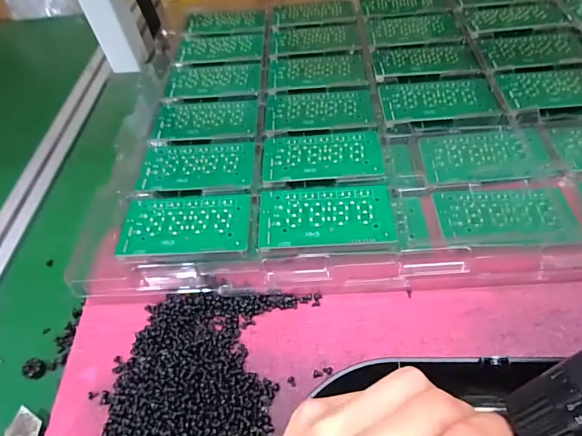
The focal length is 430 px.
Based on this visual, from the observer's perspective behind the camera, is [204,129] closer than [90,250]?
No

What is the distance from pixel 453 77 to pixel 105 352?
41.1cm

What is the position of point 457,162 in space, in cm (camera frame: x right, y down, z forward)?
(15.0, -5.1, 38.6)

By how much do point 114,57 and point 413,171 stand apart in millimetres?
402

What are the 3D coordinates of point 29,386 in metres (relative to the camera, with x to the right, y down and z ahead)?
(-0.195, 0.126, 0.320)

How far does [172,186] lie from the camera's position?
382 millimetres

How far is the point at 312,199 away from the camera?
358 mm

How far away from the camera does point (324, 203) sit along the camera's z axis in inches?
13.97

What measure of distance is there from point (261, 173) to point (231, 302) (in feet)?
0.390

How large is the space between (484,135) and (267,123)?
0.677 ft

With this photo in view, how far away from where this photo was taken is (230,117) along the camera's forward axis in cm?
44.0

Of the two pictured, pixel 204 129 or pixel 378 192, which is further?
pixel 204 129

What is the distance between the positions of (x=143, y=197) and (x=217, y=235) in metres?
0.084

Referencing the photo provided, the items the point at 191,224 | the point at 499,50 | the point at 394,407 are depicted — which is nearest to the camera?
the point at 394,407

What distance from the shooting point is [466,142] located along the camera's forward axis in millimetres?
398

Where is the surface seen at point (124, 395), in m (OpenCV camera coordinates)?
(-0.114, 0.121, 0.292)

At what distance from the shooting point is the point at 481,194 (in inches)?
14.23

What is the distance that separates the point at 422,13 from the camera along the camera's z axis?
0.530 metres

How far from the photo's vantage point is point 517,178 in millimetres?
362

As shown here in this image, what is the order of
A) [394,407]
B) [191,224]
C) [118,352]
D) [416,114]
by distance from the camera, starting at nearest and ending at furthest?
[394,407] → [118,352] → [191,224] → [416,114]

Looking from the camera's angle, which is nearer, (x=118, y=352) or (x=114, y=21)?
(x=118, y=352)

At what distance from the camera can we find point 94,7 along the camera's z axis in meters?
0.491

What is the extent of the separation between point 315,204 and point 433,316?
125 mm
